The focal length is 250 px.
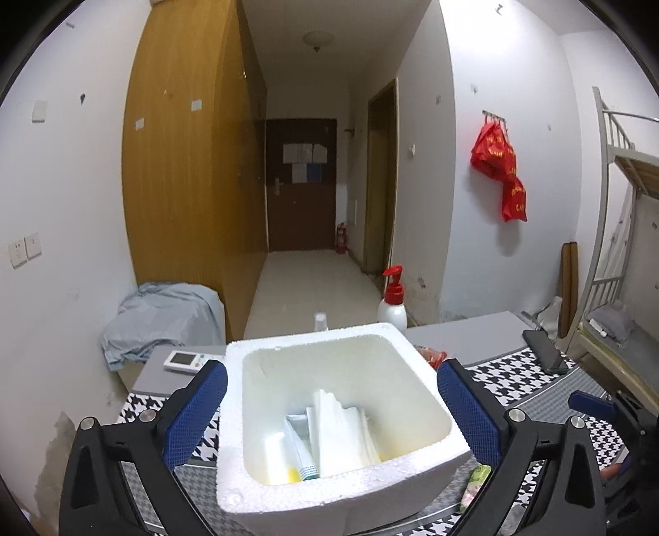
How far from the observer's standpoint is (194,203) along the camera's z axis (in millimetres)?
1126

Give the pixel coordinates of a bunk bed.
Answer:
[618,248]

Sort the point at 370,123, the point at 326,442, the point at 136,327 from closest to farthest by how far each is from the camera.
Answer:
the point at 326,442
the point at 136,327
the point at 370,123

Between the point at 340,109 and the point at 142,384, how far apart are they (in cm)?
398.7

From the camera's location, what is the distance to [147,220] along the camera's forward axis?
1103mm

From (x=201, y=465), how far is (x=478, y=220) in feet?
5.25

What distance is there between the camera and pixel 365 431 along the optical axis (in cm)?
26.4

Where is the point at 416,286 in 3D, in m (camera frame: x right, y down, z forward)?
(0.617, -0.006, 1.773)

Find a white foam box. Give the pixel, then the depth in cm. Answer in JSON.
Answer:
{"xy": [342, 412], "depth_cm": 27.3}

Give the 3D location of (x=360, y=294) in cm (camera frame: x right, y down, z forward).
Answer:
(29.4, 6.9, 252.3)

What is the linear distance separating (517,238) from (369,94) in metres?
2.17

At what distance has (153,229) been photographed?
113.1 centimetres

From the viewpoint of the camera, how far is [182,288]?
47.95 inches

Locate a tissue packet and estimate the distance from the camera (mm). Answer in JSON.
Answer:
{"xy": [330, 437], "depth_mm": 239}

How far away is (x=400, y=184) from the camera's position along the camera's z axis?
6.095 feet

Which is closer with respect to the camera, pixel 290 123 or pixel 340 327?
pixel 340 327

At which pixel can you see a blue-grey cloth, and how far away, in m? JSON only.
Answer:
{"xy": [161, 318], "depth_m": 0.993}

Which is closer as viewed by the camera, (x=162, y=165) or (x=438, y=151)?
(x=162, y=165)

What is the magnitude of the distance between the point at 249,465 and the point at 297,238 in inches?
151.35

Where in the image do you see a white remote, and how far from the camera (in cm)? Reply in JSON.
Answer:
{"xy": [183, 361], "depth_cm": 41.0}

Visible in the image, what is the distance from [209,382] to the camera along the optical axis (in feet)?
0.29

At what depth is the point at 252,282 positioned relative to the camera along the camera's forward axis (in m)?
2.33
